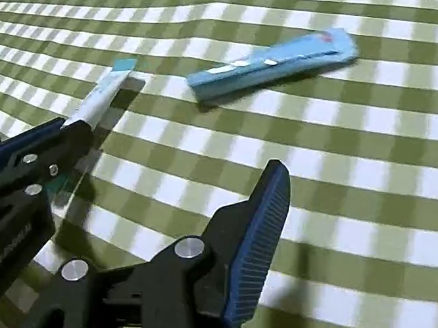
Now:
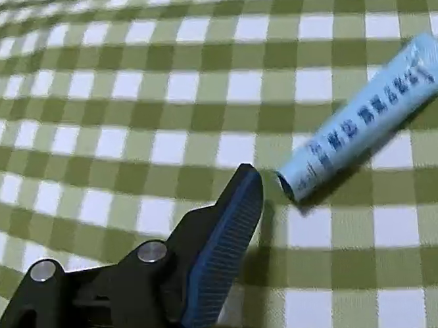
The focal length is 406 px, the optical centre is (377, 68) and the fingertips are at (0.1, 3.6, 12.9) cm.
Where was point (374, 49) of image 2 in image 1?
out of view
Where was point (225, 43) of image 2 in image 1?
[375, 36]
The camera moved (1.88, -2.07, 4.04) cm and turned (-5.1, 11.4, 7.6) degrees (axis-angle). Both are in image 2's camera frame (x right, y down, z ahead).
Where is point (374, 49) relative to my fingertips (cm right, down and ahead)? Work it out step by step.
Match in image 1: out of view, so can't triangulate
Depth ≈ 16.5 cm
Right of the camera = (x - centre x) * depth / focal length = (374 - 377) * 16.5 / 406 = -0.1 cm
Down from the camera = (y - centre y) * depth / focal length = (49 - 68) * 16.5 / 406 = -0.8 cm
Offset = (right, down, depth) - fingertips = (-0.1, -0.8, 16.5) - (0.1, 3.6, 12.9) = (-0.2, -4.4, 3.6) cm
Between the fingers? no
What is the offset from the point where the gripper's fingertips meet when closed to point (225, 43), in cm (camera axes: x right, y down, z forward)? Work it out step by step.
Match in image 1: (375, 36)
Lens distortion: too large to triangulate
Depth ≈ 16.6 cm
Right of the camera ≈ -6.6 cm
Down from the camera ≈ -1.1 cm
Offset = (right, down, depth) - fingertips = (-6.6, -1.1, 16.6) - (0.1, 3.6, 12.9) = (-6.7, -4.7, 3.7) cm
Between the fingers? no
